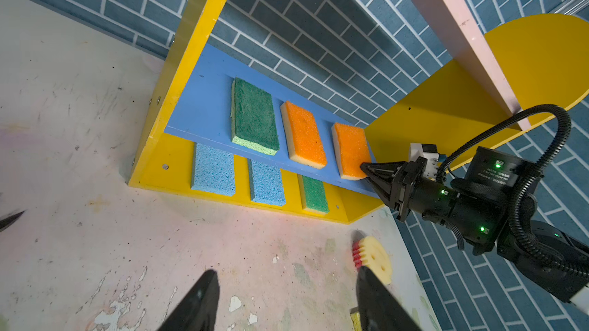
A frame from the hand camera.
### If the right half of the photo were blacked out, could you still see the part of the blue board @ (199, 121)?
yes

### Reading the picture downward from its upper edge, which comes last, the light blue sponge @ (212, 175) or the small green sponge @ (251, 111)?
the light blue sponge

